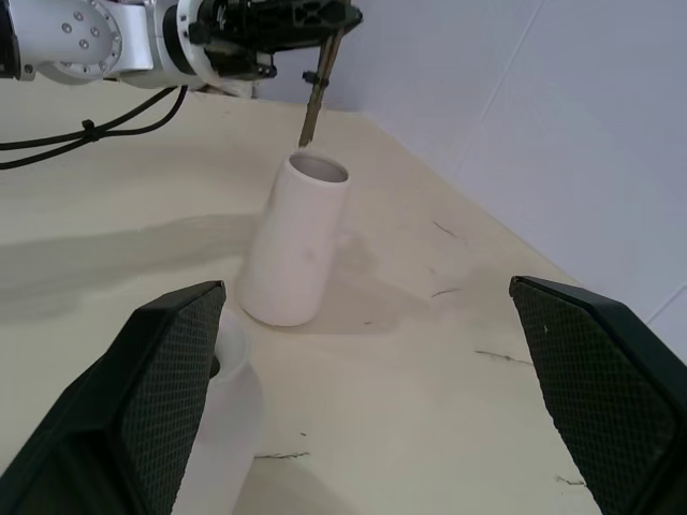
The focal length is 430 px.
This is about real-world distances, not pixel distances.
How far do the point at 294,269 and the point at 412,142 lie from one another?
64.5cm

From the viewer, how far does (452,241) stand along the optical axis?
2.001 ft

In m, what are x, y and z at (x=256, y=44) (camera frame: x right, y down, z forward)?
(-0.054, -0.140, 0.279)

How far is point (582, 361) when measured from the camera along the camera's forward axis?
0.245 feet

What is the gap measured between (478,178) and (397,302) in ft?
1.427

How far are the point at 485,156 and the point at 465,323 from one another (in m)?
0.421

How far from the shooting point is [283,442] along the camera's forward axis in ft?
0.909

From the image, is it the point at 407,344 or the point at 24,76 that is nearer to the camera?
the point at 24,76

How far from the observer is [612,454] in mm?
67

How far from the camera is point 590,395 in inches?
2.84

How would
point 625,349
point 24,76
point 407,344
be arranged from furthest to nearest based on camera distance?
point 407,344
point 24,76
point 625,349

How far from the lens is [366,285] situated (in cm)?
44.7

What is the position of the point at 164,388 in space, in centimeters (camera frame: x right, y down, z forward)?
(-2.8, 2.2, 6.9)

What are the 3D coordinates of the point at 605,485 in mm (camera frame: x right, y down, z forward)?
(44, 38, 69)

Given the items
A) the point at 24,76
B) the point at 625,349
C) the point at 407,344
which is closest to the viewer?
the point at 625,349

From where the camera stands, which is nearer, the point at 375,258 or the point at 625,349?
the point at 625,349

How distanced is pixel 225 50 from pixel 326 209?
0.413ft

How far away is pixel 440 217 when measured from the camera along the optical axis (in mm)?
670

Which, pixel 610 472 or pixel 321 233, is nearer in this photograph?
pixel 610 472

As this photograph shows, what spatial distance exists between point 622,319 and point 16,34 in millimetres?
316

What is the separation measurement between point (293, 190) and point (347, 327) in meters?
0.148

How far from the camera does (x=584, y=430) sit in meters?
0.074

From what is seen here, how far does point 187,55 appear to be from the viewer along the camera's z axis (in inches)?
11.07
